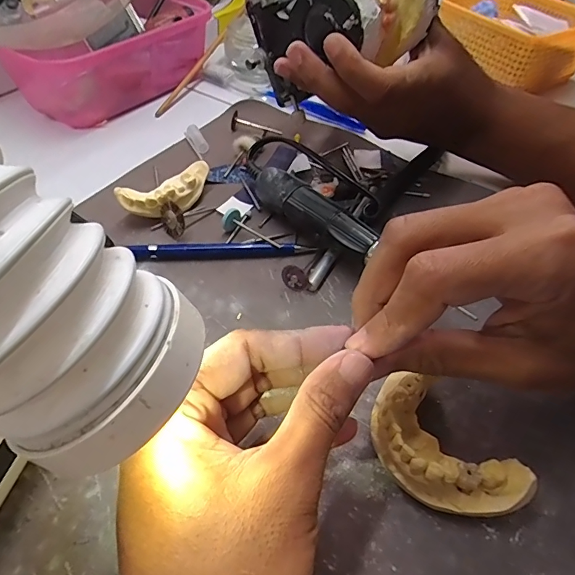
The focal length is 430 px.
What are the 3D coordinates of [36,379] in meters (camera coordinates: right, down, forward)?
(-0.057, 0.021, 0.097)

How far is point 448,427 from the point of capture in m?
0.22

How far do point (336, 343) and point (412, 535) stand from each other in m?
0.10

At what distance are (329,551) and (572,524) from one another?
112 mm

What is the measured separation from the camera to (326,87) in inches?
10.56

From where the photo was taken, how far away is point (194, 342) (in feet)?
0.42

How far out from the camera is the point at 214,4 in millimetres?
540

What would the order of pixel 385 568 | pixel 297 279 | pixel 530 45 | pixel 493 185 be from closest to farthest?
pixel 385 568
pixel 297 279
pixel 493 185
pixel 530 45

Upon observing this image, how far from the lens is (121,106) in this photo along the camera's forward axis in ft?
1.32

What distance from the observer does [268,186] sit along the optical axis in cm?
30.1

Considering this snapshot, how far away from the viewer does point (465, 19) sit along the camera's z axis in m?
0.46

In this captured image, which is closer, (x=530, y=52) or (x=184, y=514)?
(x=184, y=514)

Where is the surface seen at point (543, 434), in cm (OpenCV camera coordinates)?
(13.1, 7.5, 22.2)

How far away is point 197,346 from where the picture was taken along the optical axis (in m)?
0.13

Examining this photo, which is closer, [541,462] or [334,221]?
[541,462]

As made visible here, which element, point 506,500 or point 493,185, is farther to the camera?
point 493,185

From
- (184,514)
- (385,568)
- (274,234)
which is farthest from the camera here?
(274,234)

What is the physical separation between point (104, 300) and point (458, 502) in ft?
0.55

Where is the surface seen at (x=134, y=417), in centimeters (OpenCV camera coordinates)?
(-3.9, 3.3, 11.0)

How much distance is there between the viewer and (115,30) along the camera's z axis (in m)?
0.38

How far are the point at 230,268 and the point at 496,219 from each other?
173 millimetres

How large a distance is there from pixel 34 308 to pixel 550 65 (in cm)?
52.4
